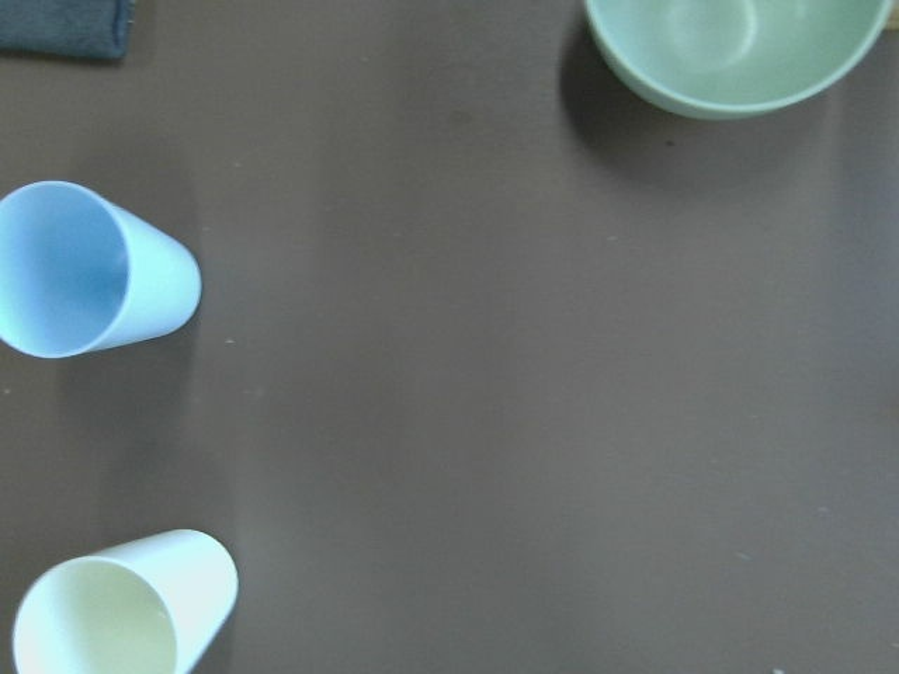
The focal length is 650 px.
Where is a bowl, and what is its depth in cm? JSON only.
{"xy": [729, 58], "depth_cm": 33.1}
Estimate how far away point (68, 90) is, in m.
0.370
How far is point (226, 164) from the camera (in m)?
0.360
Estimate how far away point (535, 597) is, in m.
0.339
